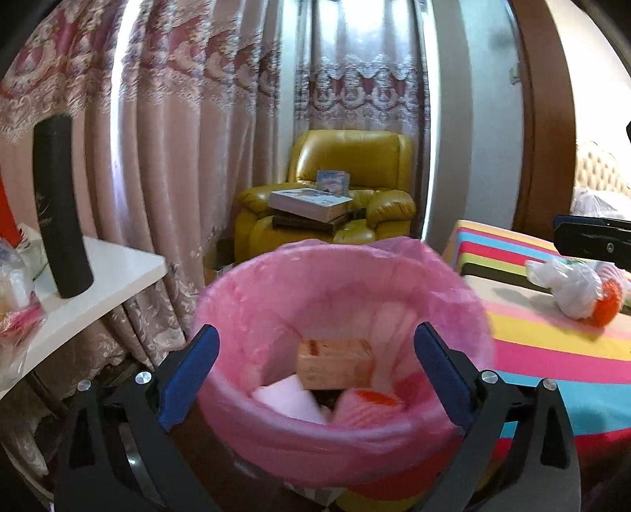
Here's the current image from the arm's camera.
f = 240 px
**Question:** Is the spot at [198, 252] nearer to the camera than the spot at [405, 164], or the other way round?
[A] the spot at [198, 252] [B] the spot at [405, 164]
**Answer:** [A]

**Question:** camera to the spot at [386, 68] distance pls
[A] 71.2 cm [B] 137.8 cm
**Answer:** [B]

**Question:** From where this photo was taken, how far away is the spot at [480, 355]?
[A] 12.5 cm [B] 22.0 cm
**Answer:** [A]

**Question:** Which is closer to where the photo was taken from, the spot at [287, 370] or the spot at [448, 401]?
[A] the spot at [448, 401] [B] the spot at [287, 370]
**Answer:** [A]

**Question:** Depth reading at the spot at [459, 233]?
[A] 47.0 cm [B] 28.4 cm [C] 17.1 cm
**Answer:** [A]

